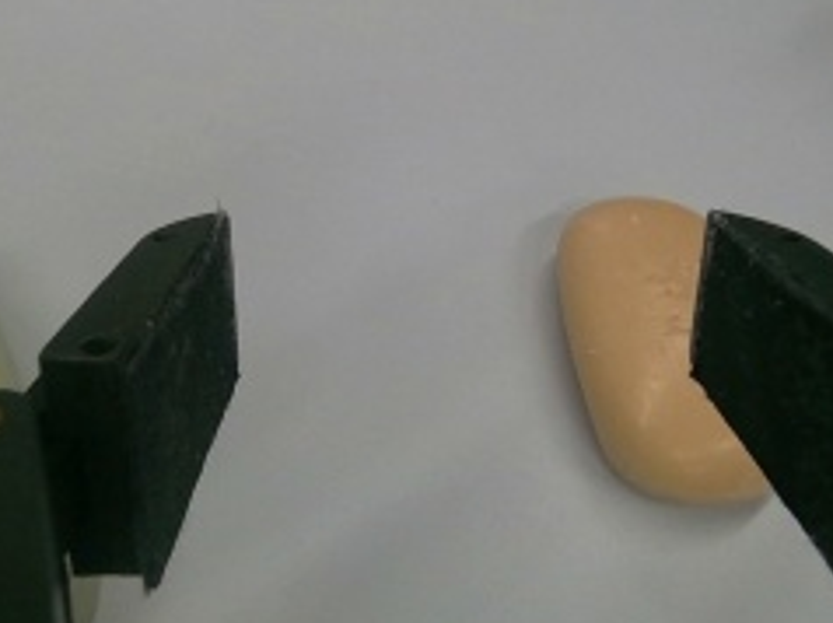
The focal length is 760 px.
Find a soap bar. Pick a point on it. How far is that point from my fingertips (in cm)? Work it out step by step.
Where the fingertips would meet: at (450, 271), depth ~ 11.4 cm
Soap bar: at (635, 236), depth ~ 21.8 cm
Ahead = object depth - fingertip depth = 21.8 - 11.4 = 10.4 cm
Right of the fingertips ~ 6.2 cm
Down from the fingertips ~ -0.3 cm
Straight-line distance = sqrt(ahead**2 + right**2 + down**2) = sqrt(10.4**2 + 6.2**2 + (-0.3)**2) = 12.1 cm
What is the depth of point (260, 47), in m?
0.284
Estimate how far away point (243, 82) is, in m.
0.272
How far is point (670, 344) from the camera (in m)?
0.194
